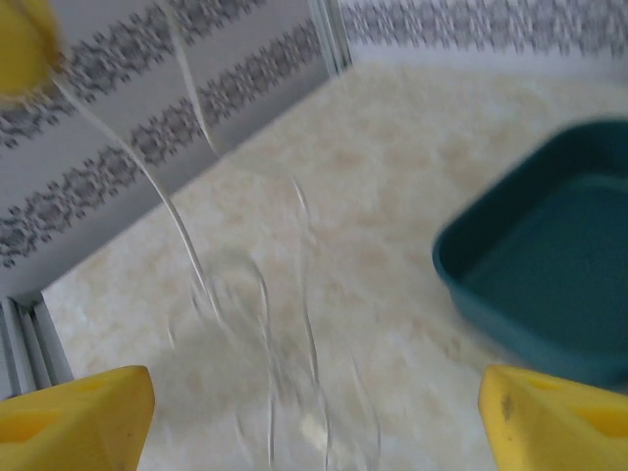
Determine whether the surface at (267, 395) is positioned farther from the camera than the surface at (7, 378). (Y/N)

N

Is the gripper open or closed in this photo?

It appears to be open.

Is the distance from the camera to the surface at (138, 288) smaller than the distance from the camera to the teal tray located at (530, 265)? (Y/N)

N

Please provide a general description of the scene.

The photo shows a pale, mottled surface bordered by grey walls with dark, ornate patterned bands. A dark teal tray rests on the right, while a clear, transparent object with white strands or edges extends upward through the centre and left. Yellow parts, probably belonging to the gripper, are visible at the lower corners, and a blurry yellow shape appears at the upper left.

